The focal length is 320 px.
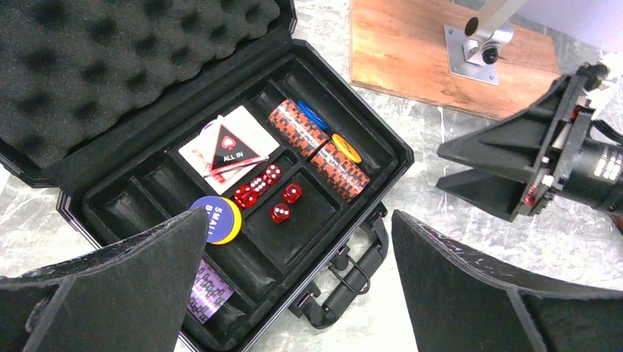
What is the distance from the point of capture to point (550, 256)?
0.482 m

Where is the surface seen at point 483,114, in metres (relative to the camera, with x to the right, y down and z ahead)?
(0.283, -0.101, 0.524)

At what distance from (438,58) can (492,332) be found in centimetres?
54.0

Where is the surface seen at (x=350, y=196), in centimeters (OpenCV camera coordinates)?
(4.5, 2.3, 36.9)

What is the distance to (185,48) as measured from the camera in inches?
12.74

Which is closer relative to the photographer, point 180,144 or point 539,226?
point 180,144

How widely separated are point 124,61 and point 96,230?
0.154 metres

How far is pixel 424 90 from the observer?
0.493m

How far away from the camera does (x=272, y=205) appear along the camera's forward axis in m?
0.368

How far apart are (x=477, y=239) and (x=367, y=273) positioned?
0.192 m

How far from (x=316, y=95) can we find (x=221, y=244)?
0.221m

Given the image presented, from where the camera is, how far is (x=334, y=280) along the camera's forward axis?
366 millimetres

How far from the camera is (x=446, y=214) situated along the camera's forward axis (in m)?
0.448

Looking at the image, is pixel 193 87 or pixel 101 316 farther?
pixel 193 87

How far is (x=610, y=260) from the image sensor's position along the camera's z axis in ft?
1.695

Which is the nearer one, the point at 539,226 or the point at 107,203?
the point at 107,203

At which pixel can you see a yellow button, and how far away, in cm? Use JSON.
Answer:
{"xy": [346, 149], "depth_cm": 38.9}

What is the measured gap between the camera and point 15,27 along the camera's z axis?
0.744ft

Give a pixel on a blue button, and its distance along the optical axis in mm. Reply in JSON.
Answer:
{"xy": [312, 114], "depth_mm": 405}
